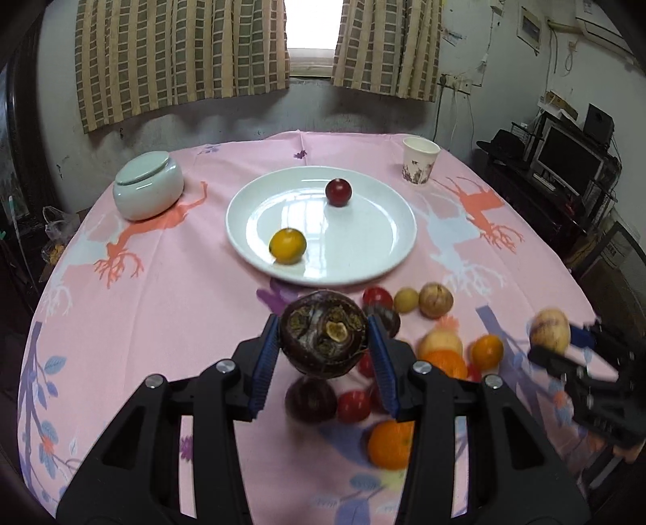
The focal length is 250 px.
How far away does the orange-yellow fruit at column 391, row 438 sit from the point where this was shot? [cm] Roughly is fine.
14 cm

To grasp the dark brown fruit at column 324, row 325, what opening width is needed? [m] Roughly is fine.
0.04 m

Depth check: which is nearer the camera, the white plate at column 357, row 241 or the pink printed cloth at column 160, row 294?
the pink printed cloth

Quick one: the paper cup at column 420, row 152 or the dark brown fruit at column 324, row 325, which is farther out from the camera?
the paper cup

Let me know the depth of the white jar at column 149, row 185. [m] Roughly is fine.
0.31 m

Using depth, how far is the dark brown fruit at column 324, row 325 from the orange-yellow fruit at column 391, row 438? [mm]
116 mm

